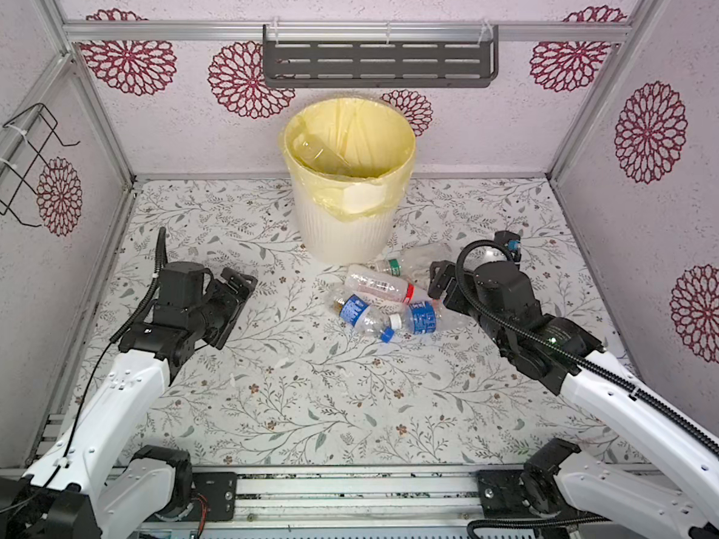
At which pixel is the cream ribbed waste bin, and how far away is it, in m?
(317, 231), 1.108 m
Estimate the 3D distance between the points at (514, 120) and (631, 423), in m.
0.84
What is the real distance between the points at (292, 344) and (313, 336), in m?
0.05
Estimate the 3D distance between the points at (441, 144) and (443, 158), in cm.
5.1
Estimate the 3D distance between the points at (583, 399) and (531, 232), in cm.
66.8
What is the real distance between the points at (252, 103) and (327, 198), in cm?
39.8
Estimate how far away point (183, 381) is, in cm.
88.2
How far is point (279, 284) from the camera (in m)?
1.02
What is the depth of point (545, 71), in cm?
104.9
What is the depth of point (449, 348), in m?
0.93
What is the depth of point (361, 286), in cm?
96.3
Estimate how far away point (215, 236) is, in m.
1.11
